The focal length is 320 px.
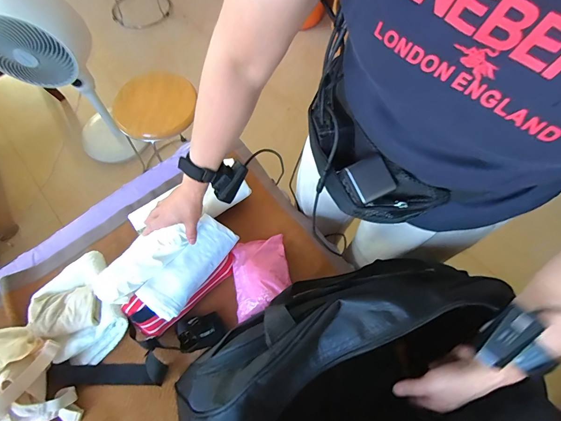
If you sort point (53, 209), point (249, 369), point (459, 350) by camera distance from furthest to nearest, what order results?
1. point (53, 209)
2. point (459, 350)
3. point (249, 369)

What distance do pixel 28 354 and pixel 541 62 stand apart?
80.9 cm

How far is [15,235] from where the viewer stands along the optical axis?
1225mm

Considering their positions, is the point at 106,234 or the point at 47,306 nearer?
the point at 47,306

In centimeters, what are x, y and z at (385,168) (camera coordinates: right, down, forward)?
(12.7, -5.2, 40.2)

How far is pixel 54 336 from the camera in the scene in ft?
1.990

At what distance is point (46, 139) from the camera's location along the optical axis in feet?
5.522

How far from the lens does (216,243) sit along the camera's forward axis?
66.7 centimetres

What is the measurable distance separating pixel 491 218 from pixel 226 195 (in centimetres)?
37.5

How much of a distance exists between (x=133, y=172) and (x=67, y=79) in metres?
0.680

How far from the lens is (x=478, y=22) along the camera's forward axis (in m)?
0.200

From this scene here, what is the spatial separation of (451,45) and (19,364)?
2.531 feet

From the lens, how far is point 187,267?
25.08 inches

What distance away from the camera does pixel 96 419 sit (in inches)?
23.84

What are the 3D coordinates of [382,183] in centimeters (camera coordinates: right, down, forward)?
(12.3, -3.3, 39.8)

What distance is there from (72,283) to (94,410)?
0.252 m

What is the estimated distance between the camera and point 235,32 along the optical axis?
1.036 ft

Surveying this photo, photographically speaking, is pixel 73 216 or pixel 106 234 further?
pixel 73 216

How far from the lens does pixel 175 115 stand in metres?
1.005

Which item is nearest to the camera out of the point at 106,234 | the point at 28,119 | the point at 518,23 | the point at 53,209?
the point at 518,23

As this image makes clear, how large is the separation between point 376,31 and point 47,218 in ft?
5.063

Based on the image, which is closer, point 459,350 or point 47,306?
point 459,350

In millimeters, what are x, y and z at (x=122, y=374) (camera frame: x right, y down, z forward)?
(-324, 335, 637)
